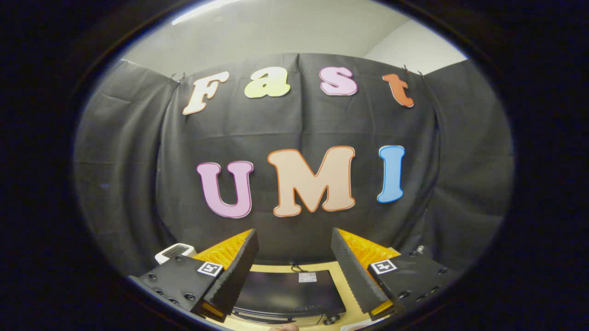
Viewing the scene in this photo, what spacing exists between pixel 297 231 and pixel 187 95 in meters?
1.056

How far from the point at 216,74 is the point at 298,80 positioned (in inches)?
19.46

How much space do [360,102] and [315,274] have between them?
80.6cm

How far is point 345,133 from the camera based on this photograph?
0.609m

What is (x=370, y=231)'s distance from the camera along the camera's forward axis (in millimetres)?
636

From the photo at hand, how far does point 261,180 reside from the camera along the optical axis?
616 mm

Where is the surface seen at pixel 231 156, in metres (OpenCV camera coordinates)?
(-0.291, -0.077, 0.611)

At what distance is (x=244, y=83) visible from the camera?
60.1cm

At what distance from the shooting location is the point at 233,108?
0.604 meters

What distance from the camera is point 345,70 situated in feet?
1.953

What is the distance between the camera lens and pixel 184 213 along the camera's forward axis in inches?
24.13

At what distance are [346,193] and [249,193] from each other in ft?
1.376

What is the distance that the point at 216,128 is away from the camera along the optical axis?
0.606m

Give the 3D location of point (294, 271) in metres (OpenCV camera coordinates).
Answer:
(-0.017, 0.532, 0.549)

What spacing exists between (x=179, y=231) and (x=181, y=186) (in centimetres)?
32.3

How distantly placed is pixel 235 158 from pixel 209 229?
44.8 cm

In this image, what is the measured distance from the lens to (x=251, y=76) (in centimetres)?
60.0

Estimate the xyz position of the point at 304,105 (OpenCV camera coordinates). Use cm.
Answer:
(3.1, -33.4, 60.3)
